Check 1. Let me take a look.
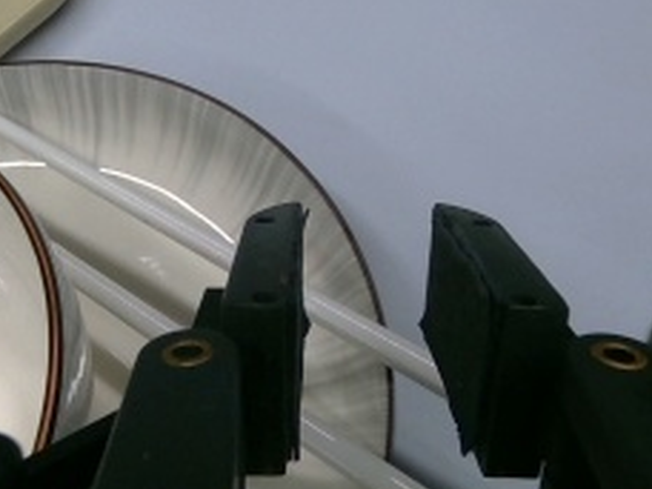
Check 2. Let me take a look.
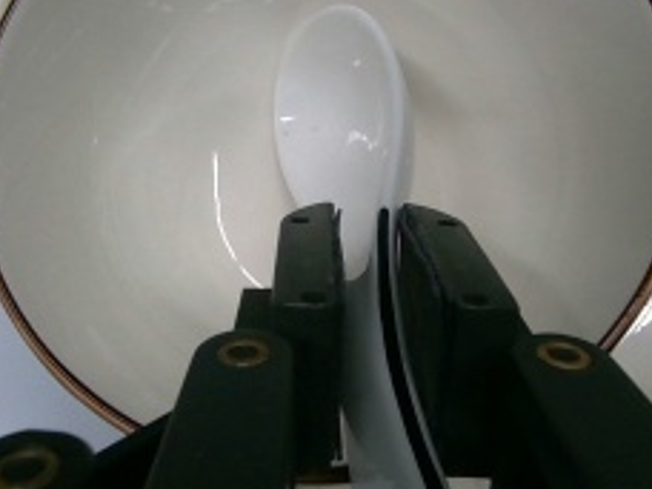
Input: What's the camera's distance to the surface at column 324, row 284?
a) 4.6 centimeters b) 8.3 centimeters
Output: b
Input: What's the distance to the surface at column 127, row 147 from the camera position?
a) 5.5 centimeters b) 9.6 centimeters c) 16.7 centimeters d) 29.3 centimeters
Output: c
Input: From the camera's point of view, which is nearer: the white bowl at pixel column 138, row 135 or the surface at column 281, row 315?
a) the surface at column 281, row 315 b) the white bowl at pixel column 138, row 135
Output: a
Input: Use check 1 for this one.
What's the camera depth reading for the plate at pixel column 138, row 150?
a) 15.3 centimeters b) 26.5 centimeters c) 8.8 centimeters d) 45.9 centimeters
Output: b
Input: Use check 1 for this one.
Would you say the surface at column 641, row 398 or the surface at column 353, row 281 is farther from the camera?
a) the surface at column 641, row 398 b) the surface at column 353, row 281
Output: b
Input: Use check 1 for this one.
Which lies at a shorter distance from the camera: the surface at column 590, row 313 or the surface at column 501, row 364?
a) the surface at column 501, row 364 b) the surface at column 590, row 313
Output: a
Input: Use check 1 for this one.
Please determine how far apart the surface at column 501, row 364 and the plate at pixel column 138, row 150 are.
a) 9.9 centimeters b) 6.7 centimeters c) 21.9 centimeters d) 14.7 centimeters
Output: c
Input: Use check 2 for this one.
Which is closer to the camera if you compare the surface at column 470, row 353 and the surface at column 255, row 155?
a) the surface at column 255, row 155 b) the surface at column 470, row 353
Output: b
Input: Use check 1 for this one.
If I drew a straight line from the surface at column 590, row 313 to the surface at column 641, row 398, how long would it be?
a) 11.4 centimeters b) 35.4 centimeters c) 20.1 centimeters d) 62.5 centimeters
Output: c
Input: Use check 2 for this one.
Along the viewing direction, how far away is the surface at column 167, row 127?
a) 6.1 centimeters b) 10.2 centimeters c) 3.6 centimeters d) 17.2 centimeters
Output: d
